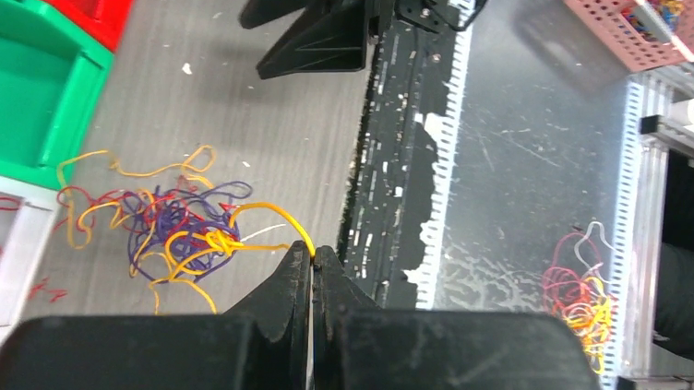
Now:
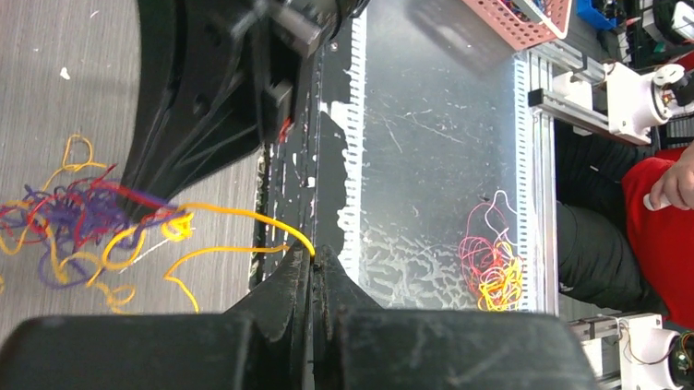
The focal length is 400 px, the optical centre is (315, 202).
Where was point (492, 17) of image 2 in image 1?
[609, 34]
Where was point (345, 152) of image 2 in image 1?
[435, 165]
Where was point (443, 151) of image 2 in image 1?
[537, 174]
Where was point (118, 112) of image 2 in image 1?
[228, 108]
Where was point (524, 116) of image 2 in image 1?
[633, 144]
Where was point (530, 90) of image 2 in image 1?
[643, 116]
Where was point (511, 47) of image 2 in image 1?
[627, 68]
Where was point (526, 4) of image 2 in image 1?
[653, 22]
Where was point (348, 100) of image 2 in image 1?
[444, 112]
